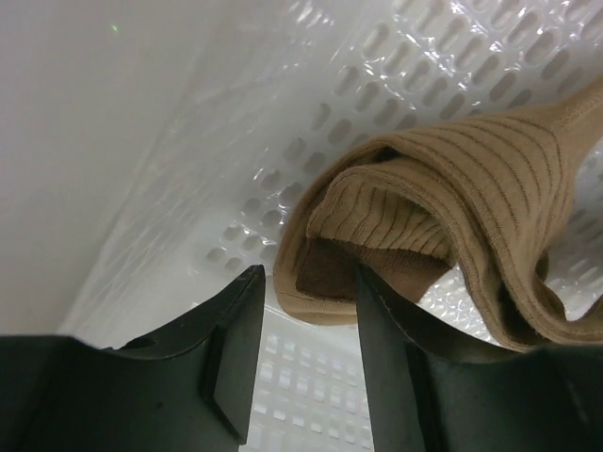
Depth of pixel (120,237) from the viewer, in centimetres? Reply in plain English.
Looks like 16 centimeters.
Would pixel (48,295) be more than 27 centimeters from the camera in this shot? (Y/N)
N
Estimate the distance from the camera to pixel (196,269). Report lengths in centimetres. Reply in plain English.
That's 18 centimeters.
Let me know whether pixel (207,400) is farther from the camera than 10 centimeters. (Y/N)
N
